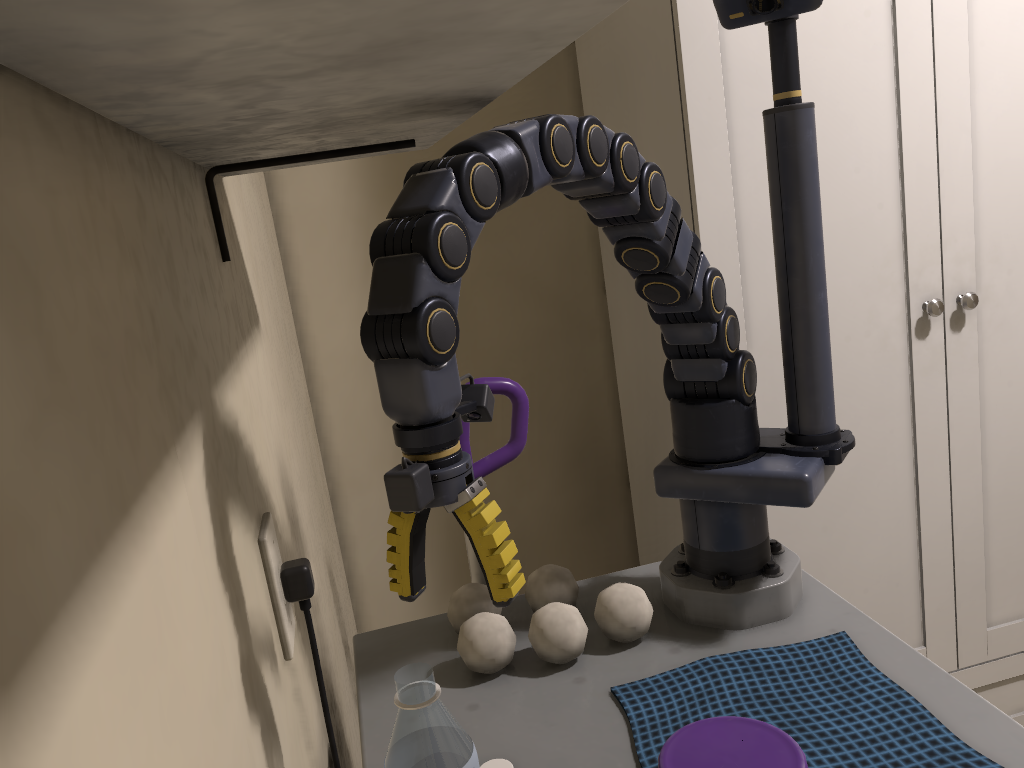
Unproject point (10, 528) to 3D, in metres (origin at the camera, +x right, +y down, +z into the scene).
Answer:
(-0.141, 0.041, 0.238)

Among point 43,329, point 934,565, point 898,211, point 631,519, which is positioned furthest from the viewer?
point 631,519

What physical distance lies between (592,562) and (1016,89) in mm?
1381

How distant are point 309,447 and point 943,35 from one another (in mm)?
1366

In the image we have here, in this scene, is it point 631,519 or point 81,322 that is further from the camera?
point 631,519

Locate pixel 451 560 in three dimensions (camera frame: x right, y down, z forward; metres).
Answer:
(-0.150, 0.437, 2.101)

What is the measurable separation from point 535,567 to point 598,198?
4.999 ft

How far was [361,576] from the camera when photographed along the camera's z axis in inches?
81.05

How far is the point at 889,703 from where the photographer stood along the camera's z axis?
788mm

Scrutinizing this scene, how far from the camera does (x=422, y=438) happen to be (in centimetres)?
54.2

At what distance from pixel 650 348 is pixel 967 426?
0.631m

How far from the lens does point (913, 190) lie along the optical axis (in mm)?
1538

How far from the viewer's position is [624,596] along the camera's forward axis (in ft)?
3.120

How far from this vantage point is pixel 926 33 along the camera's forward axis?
148.9 cm

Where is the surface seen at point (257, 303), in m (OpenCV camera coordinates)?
(-0.335, -0.106, 1.118)

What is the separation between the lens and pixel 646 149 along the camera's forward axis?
161.8 cm

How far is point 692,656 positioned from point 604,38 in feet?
4.193

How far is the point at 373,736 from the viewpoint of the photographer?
34.05 inches

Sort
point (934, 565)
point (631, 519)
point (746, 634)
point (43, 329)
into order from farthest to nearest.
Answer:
1. point (631, 519)
2. point (934, 565)
3. point (746, 634)
4. point (43, 329)

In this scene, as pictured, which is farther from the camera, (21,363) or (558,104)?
(558,104)

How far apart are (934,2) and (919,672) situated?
1.197 meters

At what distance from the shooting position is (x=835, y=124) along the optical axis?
4.892 feet

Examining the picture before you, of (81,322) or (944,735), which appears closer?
(81,322)
